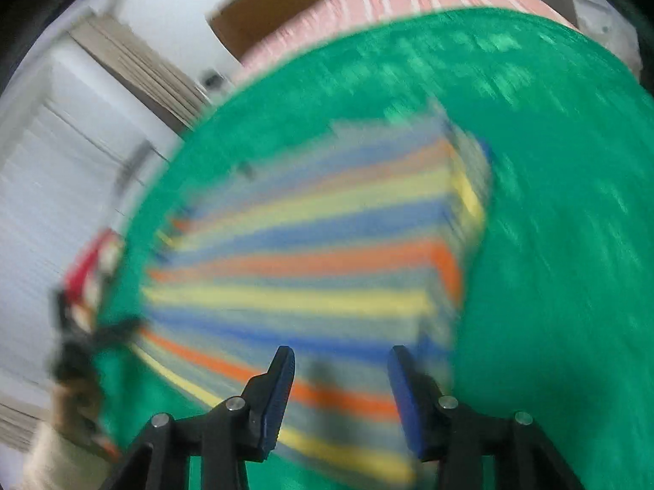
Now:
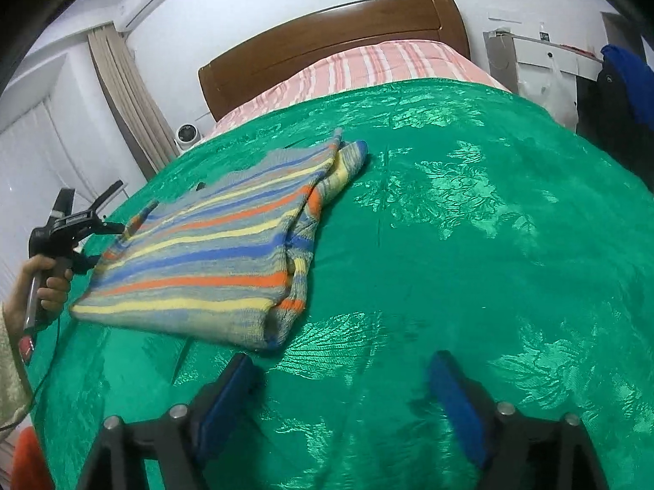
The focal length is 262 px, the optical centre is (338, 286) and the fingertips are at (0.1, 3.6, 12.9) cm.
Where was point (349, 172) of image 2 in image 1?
[482, 204]
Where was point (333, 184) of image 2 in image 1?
[467, 228]
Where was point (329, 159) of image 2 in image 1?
[451, 173]
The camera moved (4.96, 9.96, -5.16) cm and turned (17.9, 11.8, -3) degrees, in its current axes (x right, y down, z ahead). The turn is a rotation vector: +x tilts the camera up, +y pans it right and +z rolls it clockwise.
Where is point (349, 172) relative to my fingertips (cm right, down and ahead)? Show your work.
Match in image 1: (482, 204)
Lens distortion: significant, but it mostly cancels in the depth
Corrected for the turn = (482, 204) rotated by (-17.9, -11.8, 3) degrees = (415, 297)
Shift in y = 297 - 172 = 125 px
Pixels from centre = 297 - 286 = 11 px
Depth = (focal length * move down - pixels from centre * move ahead) / shift = (262 * 9.96 - 11 * (-5.16)) / 125 = (2609.52 - (-56.76)) / 125 = 2666.28 / 125 = 21.3 cm
Right of the camera ≈ 0.9 cm
Down from the camera ≈ -10.1 cm
From the fingertips = (right, down, depth) - fingertips = (0.9, -10.1, 21.3) - (0.1, 3.6, 12.9) = (0.8, -13.7, 8.4) cm
Between the fingers? no
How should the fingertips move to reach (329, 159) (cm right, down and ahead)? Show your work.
Match in image 1: (451, 173)
Lens distortion: significant, but it mostly cancels in the depth
Corrected for the turn = (451, 173) rotated by (-17.9, -11.8, 3) degrees = (388, 269)
Shift in y = 269 - 159 = 110 px
Pixels from centre = 269 - 286 = -17 px
Depth = (focal length * move down - pixels from centre * move ahead) / shift = (262 * 9.96 - (-17) * (-5.16)) / 110 = (2609.52 - 87.72) / 110 = 2521.8 / 110 = 22.9 cm
Right of the camera ≈ -0.9 cm
Down from the camera ≈ -12.1 cm
From the fingertips = (right, down, depth) - fingertips = (-0.9, -12.1, 22.9) - (0.1, 3.6, 12.9) = (-1.0, -15.7, 10.0) cm
Between the fingers? no
